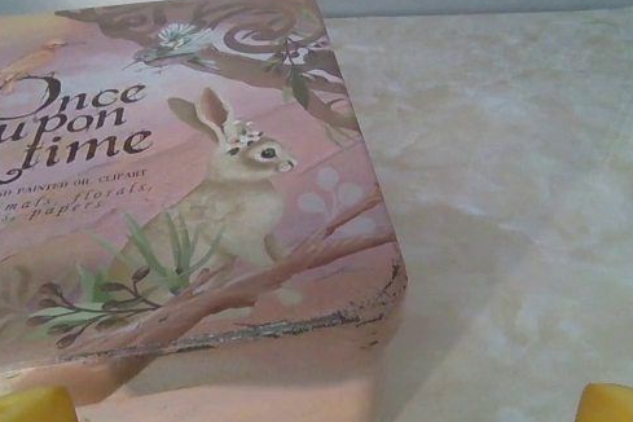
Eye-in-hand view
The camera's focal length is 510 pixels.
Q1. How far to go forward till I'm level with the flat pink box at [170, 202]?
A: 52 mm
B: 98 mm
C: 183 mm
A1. A: 52 mm

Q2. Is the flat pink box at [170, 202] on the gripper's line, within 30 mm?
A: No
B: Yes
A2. A: No

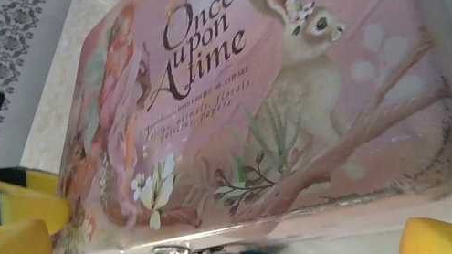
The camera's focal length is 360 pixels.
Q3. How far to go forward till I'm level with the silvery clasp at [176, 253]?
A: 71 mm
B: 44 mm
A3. B: 44 mm

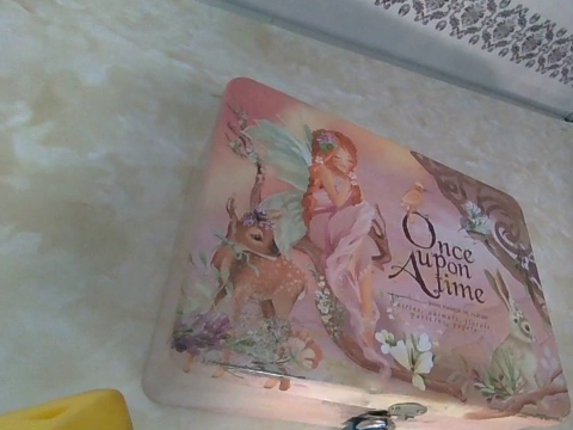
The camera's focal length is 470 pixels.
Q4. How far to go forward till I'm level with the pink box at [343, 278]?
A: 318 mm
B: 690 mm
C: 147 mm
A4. C: 147 mm

